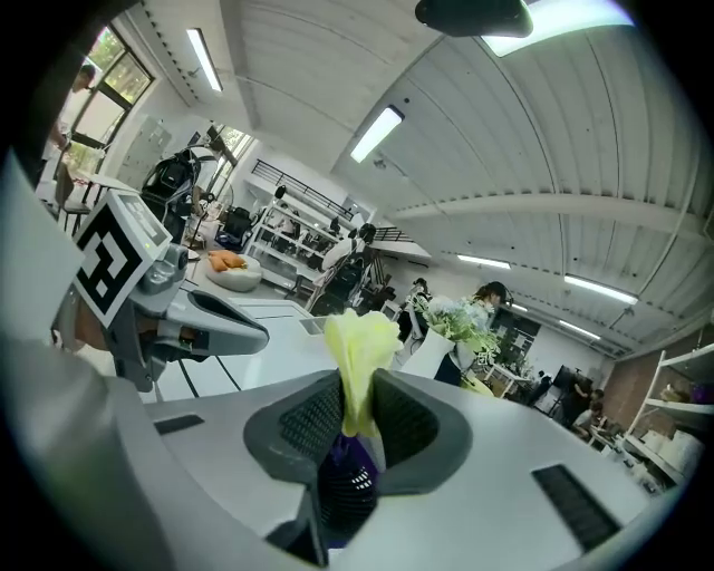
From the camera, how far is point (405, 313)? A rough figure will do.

351 centimetres.

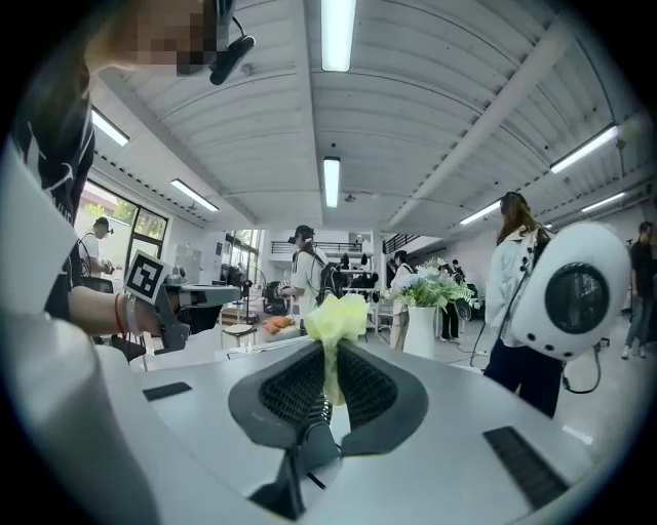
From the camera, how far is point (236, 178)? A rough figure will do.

248 centimetres.

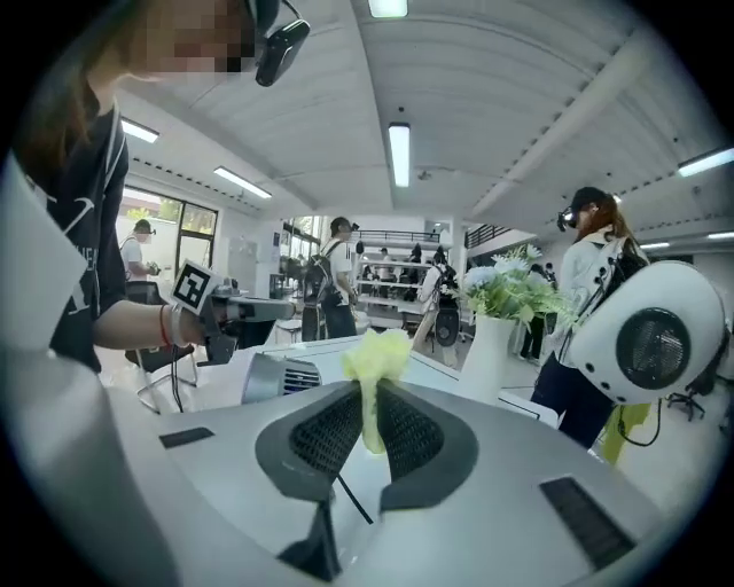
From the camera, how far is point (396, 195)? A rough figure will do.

343 centimetres.

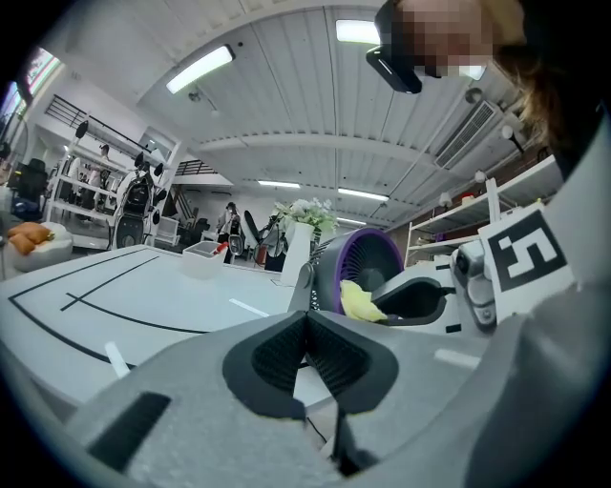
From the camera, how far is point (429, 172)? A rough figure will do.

228 centimetres.

